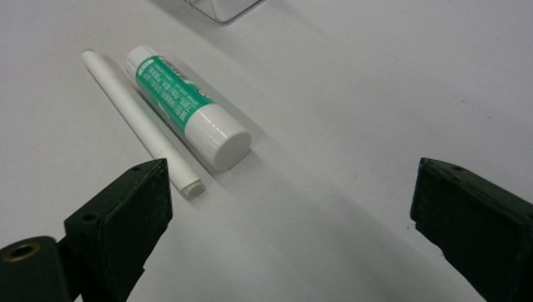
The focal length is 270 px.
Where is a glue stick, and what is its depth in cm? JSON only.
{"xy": [195, 116], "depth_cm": 14.0}
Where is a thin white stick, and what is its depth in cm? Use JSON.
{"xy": [184, 178], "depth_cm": 14.0}
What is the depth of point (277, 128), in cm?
16.0
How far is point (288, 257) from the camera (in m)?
0.126
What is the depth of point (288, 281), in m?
0.121
